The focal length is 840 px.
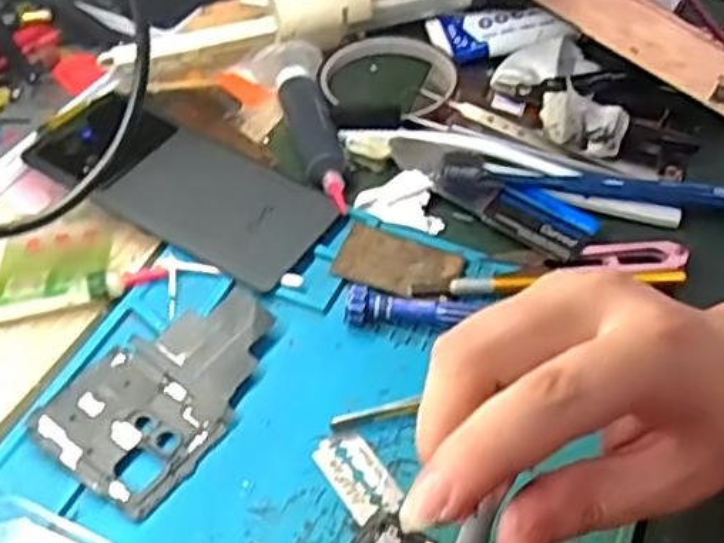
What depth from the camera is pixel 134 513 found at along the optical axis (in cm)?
32.9

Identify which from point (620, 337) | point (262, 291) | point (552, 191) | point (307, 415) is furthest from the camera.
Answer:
point (552, 191)

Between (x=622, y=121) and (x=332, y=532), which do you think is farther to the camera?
(x=622, y=121)

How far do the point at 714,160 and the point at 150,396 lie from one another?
331 mm

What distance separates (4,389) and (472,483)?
253mm

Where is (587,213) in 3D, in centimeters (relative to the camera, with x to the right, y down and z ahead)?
(11.9, -3.1, 43.6)

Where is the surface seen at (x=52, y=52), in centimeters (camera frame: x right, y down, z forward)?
(-19.0, -13.5, 52.0)

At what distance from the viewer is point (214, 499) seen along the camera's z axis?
0.335 m

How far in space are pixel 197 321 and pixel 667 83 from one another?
31.2cm

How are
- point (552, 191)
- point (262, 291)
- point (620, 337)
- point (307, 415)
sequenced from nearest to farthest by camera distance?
1. point (620, 337)
2. point (307, 415)
3. point (262, 291)
4. point (552, 191)

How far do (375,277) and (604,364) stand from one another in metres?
0.202

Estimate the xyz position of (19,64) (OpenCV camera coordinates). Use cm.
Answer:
(-20.1, -12.2, 50.0)

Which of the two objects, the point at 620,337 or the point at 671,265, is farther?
the point at 671,265

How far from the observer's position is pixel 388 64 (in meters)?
0.531

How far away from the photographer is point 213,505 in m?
0.333

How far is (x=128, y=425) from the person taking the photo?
350 mm

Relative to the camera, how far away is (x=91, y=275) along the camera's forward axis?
1.299 ft

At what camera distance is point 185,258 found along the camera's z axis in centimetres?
41.1

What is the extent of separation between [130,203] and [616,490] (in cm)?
28.5

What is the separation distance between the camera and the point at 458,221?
1.448 ft

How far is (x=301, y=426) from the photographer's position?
0.357m

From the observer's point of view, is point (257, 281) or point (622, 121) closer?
point (257, 281)

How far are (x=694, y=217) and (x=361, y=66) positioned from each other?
226mm
